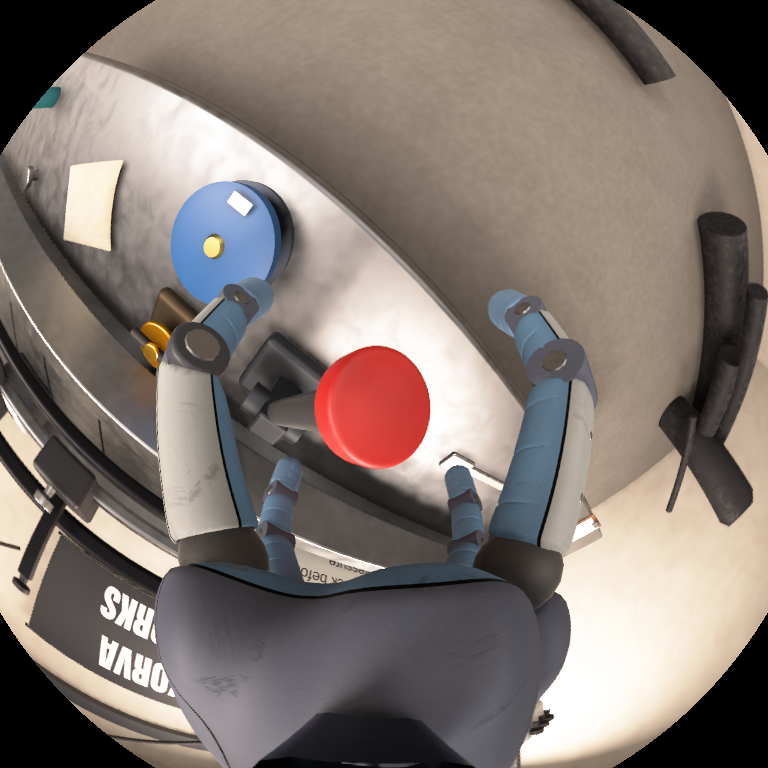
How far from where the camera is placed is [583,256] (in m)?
1.032

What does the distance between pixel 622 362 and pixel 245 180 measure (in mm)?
2195

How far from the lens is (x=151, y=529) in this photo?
0.554 m

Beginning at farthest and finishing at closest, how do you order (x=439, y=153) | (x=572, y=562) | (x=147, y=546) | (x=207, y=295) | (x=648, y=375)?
1. (x=572, y=562)
2. (x=147, y=546)
3. (x=648, y=375)
4. (x=439, y=153)
5. (x=207, y=295)

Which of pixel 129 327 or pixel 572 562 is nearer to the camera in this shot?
pixel 129 327

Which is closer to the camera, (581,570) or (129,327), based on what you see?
(129,327)

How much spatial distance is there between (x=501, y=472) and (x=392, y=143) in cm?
128.9

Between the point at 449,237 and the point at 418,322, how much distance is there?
0.892 metres

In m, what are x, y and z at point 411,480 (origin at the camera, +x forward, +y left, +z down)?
(0.650, -0.070, 0.244)

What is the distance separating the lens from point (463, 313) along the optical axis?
127.4 centimetres

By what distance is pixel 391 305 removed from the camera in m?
0.396

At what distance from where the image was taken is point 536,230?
3.271 ft

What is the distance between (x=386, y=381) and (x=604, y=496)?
4.041 metres

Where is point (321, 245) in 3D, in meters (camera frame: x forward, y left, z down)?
(0.343, 0.089, -0.198)

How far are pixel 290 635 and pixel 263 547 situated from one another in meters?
0.023

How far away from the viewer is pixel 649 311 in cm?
113.9

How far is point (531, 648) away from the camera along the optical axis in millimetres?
19

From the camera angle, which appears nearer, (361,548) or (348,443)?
(348,443)

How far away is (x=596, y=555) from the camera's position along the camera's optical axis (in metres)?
2.205

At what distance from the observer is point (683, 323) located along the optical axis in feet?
3.711

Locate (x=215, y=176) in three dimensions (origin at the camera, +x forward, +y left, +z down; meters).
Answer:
(0.265, 0.256, -0.315)

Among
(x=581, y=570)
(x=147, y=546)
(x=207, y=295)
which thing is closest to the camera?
(x=207, y=295)

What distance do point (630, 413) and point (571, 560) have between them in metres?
2.268
